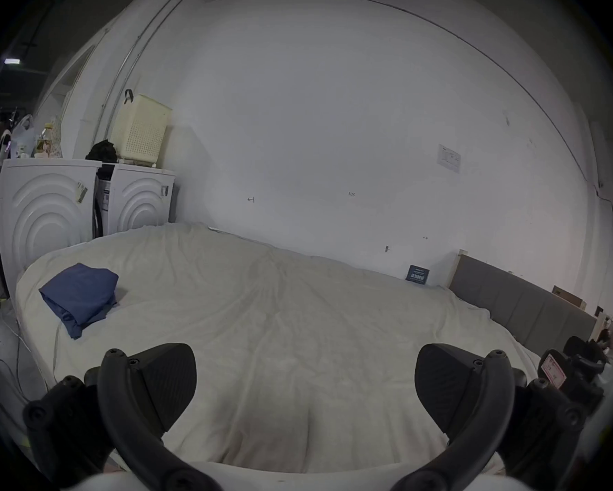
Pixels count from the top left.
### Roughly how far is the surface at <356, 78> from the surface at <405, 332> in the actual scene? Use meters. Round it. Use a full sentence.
The distance from the surface at <356, 78> to the surface at <405, 332> is 1.59 m.

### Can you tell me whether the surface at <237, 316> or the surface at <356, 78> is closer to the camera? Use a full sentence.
The surface at <237, 316> and the surface at <356, 78> differ in depth, and the closer of them is the surface at <237, 316>.

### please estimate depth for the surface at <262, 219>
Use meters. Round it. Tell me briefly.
The surface at <262, 219> is at a depth of 1.30 m.

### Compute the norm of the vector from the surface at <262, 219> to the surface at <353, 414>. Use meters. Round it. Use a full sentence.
The surface at <353, 414> lies at a distance from the surface at <262, 219> of about 1.21 m.

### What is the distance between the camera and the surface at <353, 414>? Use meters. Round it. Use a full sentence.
Measured from the camera, the surface at <353, 414> is 0.26 m away.

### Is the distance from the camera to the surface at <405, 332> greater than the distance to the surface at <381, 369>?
Yes.

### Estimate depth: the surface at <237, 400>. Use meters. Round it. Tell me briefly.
The surface at <237, 400> is at a depth of 0.24 m.

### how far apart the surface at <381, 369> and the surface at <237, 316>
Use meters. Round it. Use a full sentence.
Measured in 3D, the distance from the surface at <381, 369> to the surface at <237, 316> is 0.37 m.

